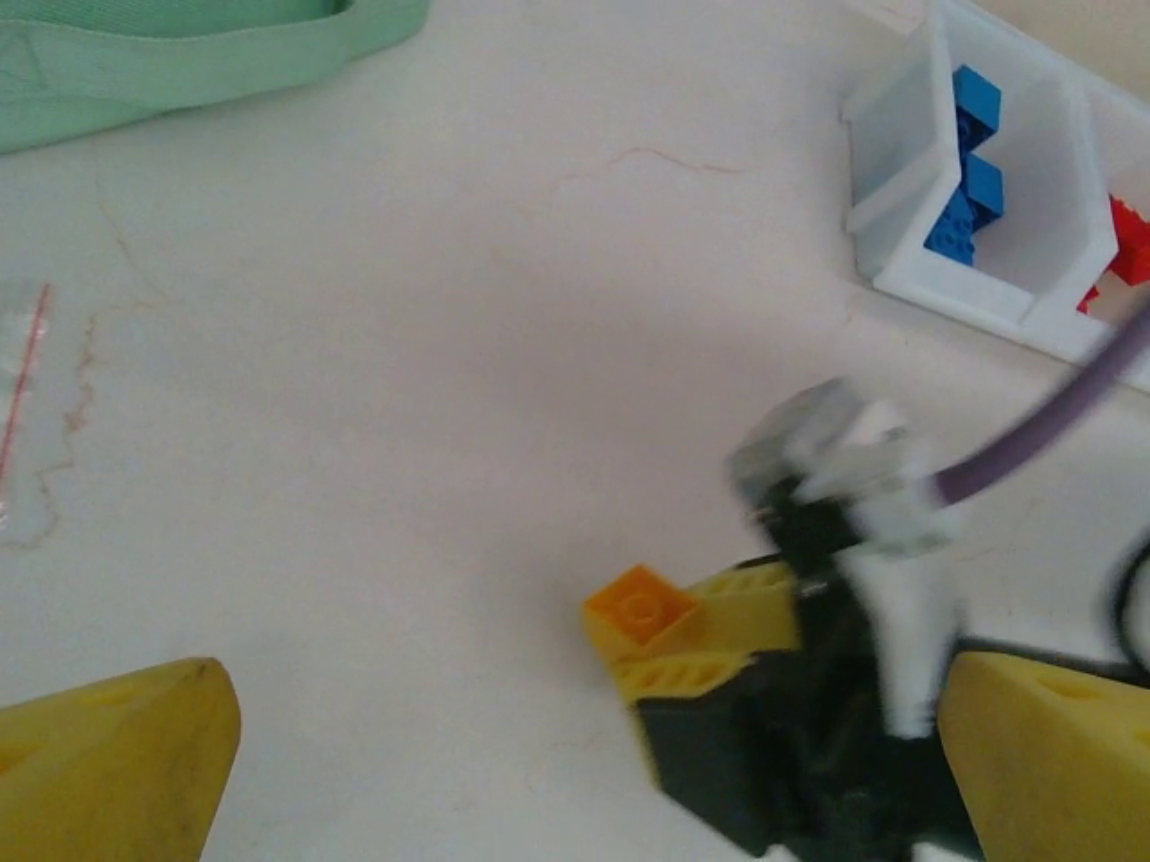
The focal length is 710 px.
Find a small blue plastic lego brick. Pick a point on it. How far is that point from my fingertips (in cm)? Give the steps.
Where the fingertips would meet: pixel (587, 692), depth ≈ 9.4 cm
Small blue plastic lego brick: pixel (976, 97), depth ≈ 41.9 cm
Forward = object depth − fingertip depth = 41.9 − 9.4 = 32.5 cm
Right of the fingertips ≈ 23.9 cm
Down from the fingertips ≈ -23.4 cm
Distance = √(forward² + right² + down²) = √(32.5² + 23.9² + (-23.4)²) = 46.6 cm
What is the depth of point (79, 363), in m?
0.252
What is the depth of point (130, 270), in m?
0.268
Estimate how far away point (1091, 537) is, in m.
0.440
